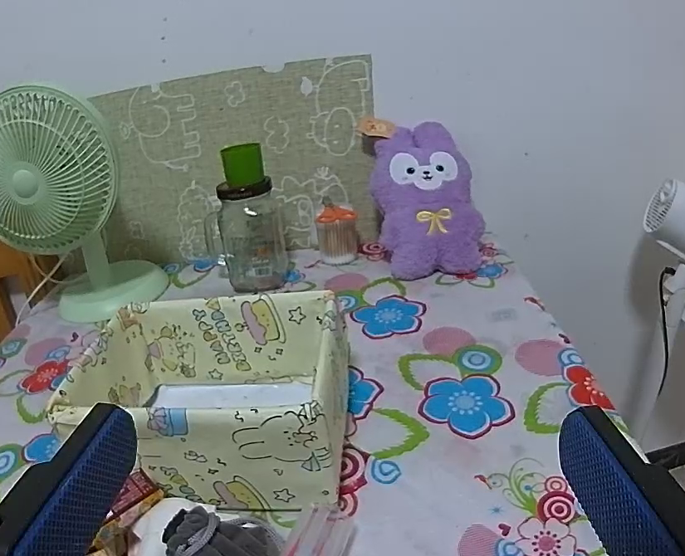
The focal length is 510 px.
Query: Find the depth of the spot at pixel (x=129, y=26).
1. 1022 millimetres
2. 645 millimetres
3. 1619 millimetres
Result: 2
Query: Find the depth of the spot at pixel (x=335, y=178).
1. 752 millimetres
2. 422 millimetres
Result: 1
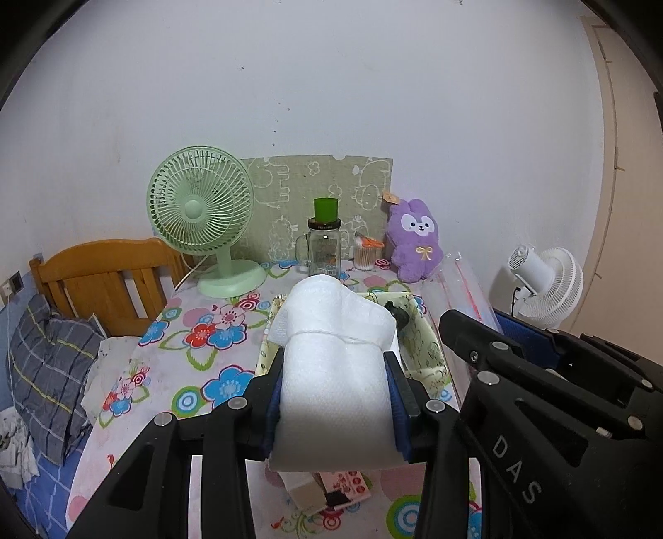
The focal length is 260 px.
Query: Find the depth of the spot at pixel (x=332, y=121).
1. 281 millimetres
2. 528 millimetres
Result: 2
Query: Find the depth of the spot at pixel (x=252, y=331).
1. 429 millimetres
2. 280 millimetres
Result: 1
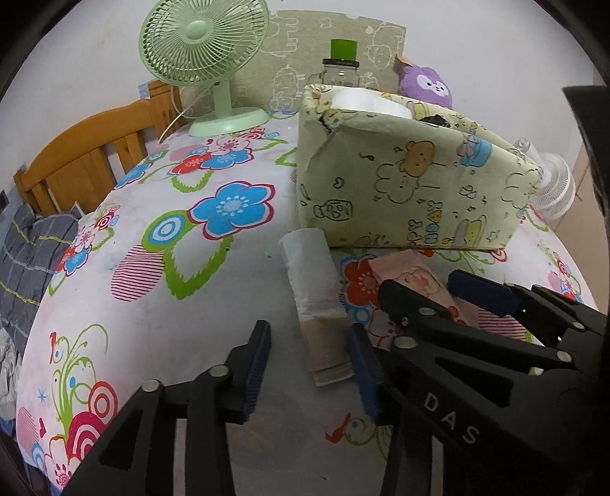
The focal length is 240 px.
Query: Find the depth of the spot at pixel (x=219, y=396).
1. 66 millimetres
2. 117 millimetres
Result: 1
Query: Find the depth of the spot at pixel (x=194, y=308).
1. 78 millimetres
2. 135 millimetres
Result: 2
